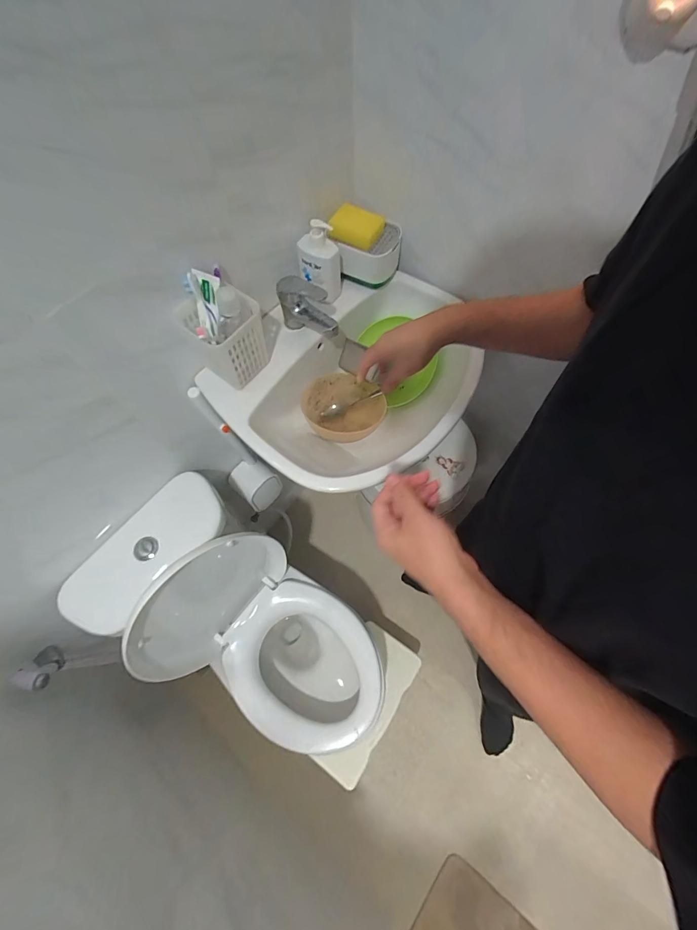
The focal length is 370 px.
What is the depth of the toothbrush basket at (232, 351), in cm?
61.3
